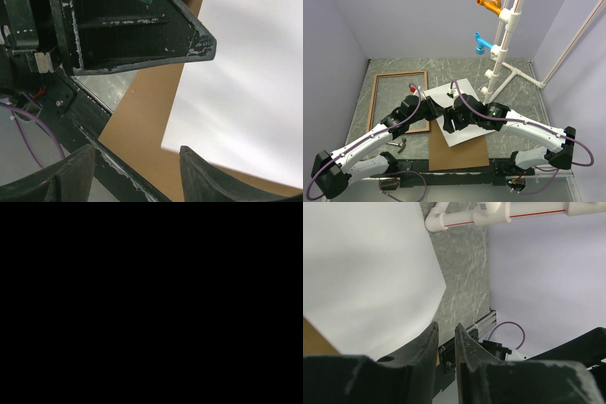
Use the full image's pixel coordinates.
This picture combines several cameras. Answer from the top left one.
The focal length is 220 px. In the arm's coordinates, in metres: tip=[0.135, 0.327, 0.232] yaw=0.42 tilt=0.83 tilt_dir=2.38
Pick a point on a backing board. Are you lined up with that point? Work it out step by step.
Backing board: at (143, 123)
Going straight down, the gripper lands at: (195, 117)
Offset right in the image: about -0.086 m
Offset up in the image: about -0.013 m
Image right, in the arm's axes = (cos(yaw), sin(yaw)) = (cos(0.42), sin(0.42)) = (0.913, 0.408)
Image up, in the arm's axes = (-sin(yaw), cos(yaw)) = (-0.408, 0.913)
Move = offset right * image right + offset up * image up = -0.086 * (0.913, 0.408) + (-0.013) * (-0.408, 0.913) = (-0.073, -0.047) m
New position = tip + move = (0.135, 0.327) + (-0.073, -0.047) = (0.062, 0.280) m
Length of the move = sqrt((-0.073)^2 + (-0.047)^2) = 0.087 m
Lined up (within 0.02 m)? 0.087 >= 0.02, so no
